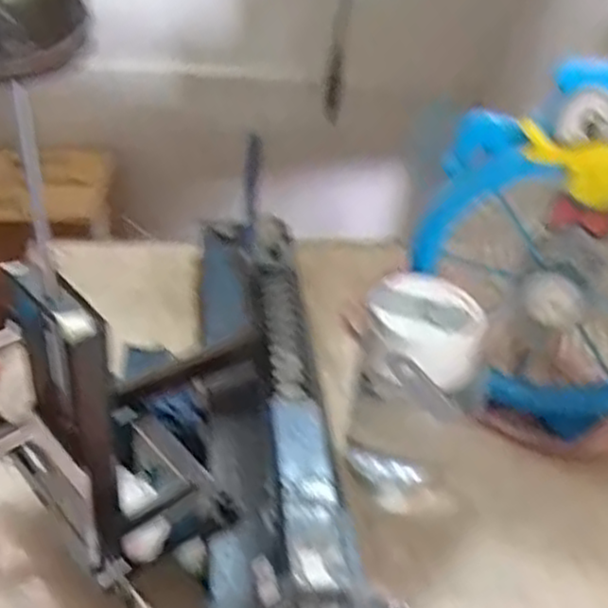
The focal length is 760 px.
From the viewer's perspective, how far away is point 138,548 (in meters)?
0.452

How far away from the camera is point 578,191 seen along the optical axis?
586 millimetres

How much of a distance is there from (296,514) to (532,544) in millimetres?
283

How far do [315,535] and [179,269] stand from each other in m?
0.545

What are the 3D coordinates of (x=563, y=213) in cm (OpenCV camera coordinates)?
(19.6, -6.8, 63.7)

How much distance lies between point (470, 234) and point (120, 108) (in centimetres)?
57.4

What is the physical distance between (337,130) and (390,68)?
0.137m

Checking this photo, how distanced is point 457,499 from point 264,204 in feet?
2.647

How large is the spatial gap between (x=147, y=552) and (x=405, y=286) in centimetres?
26.6

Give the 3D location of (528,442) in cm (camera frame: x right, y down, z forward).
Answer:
(18.3, 11.7, 66.4)

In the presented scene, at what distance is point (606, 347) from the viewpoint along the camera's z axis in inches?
27.64

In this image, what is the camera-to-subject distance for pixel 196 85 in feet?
4.082

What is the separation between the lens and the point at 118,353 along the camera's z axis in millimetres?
706

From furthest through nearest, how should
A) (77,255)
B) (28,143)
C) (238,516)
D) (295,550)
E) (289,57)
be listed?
(289,57) → (77,255) → (238,516) → (295,550) → (28,143)

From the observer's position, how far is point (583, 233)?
2.069 feet

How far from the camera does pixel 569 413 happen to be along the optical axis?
0.677 meters

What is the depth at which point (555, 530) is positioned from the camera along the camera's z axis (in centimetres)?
61.1

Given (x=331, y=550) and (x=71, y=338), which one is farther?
(x=331, y=550)

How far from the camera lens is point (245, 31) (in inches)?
47.07

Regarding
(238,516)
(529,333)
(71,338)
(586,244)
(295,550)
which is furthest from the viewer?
(529,333)

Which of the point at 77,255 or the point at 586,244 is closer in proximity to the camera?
the point at 586,244

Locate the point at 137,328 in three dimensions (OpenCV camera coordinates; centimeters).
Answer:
(-17.1, 2.6, 75.8)

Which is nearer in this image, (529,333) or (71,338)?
(71,338)
